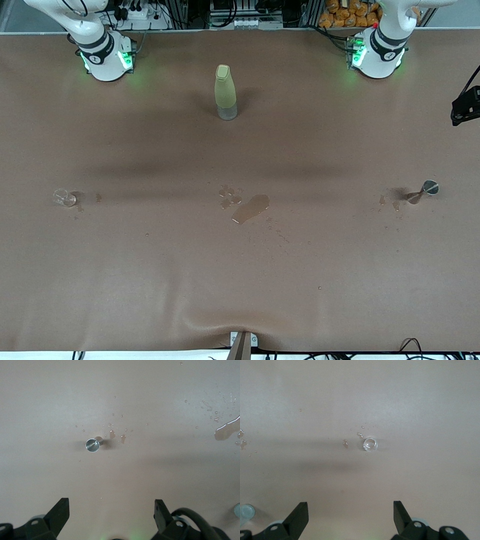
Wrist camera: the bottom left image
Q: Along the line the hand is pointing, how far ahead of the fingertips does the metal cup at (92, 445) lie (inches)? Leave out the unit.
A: 14.2
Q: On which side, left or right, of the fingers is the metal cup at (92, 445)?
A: left
